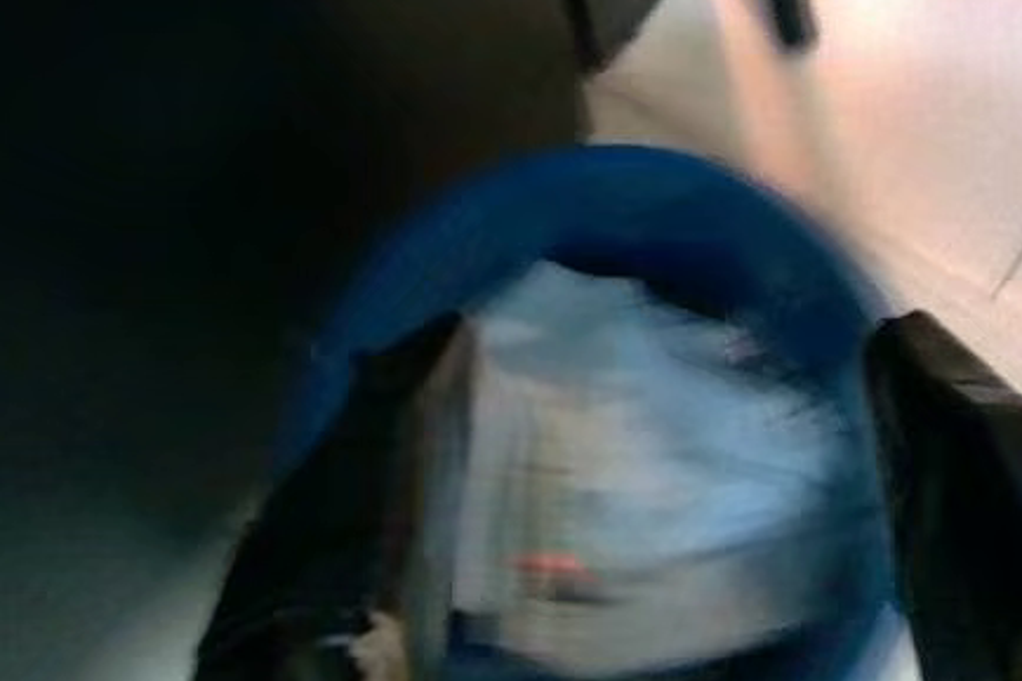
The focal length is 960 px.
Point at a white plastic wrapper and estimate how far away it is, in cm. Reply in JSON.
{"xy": [646, 524], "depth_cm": 51.7}
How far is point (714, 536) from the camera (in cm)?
51.3
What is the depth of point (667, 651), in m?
0.487
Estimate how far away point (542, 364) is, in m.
0.531
